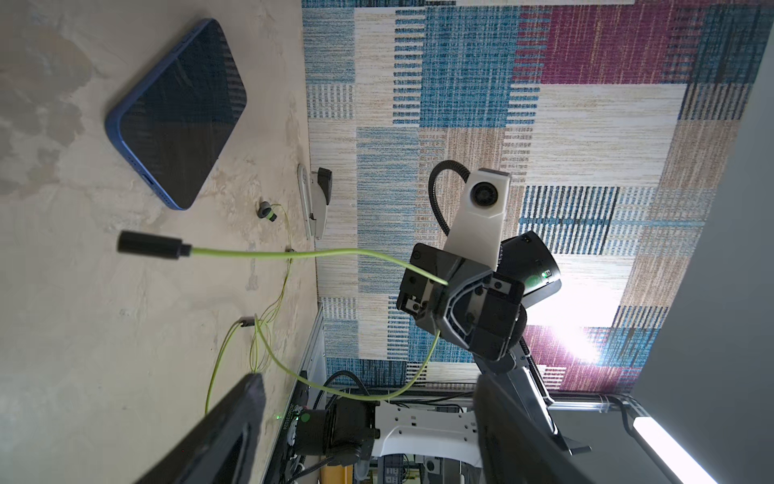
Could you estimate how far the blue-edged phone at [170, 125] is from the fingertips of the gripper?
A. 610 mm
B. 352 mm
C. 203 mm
C.
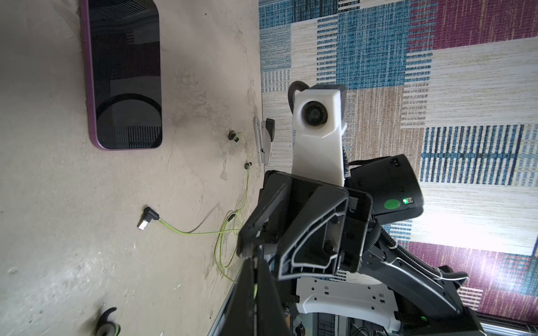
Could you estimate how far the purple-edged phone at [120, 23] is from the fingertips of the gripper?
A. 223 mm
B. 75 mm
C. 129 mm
A.
